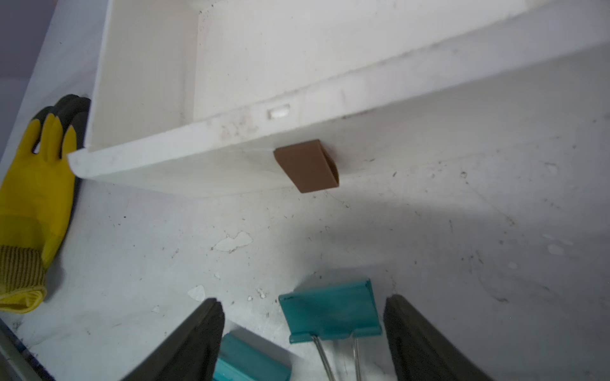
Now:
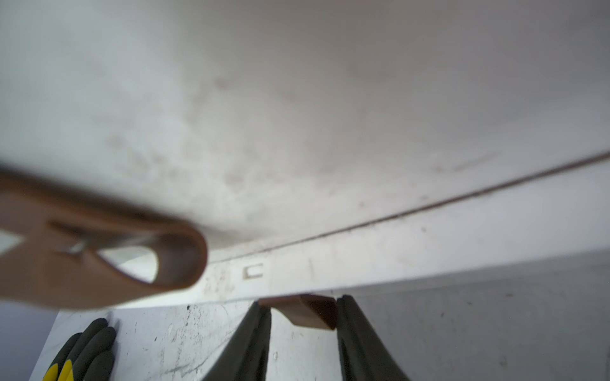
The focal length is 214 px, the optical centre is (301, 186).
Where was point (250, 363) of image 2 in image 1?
on the gripper
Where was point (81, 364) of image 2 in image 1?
[65, 117]
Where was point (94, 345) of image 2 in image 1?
[74, 108]
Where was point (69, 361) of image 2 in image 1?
[51, 116]
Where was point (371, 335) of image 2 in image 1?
on the gripper
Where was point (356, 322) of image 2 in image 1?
on the gripper
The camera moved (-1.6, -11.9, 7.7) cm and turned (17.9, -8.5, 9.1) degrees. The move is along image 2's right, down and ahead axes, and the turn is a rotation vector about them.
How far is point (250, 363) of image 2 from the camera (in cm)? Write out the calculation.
In image 1: it moves with the camera, so can't triangulate
Estimated depth ≈ 6.9 cm
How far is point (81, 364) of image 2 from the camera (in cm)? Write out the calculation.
In image 1: (65, 117)
Lens distortion: small, but non-square pixels can throw off triangulation
Estimated depth ≈ 22.1 cm
